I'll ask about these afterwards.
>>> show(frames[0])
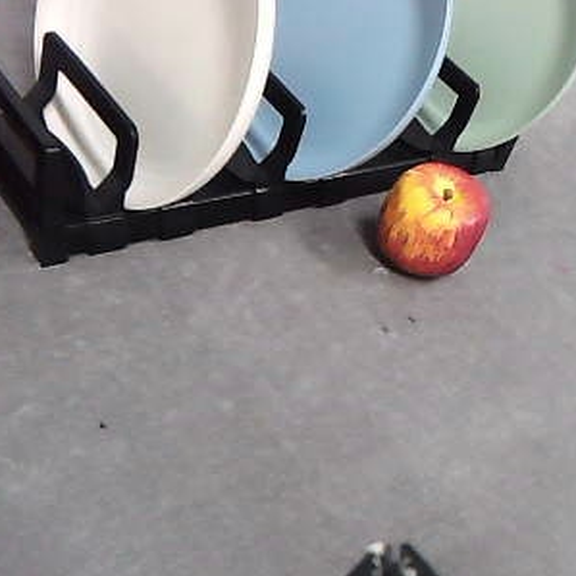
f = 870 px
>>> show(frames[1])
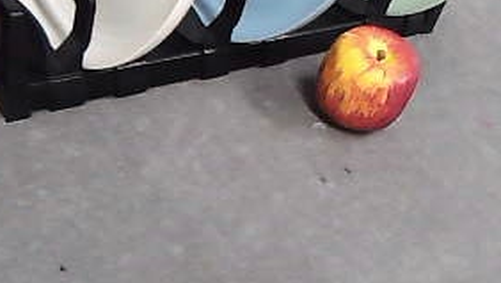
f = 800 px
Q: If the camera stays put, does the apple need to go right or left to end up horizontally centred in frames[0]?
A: left
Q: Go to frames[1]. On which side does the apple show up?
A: right
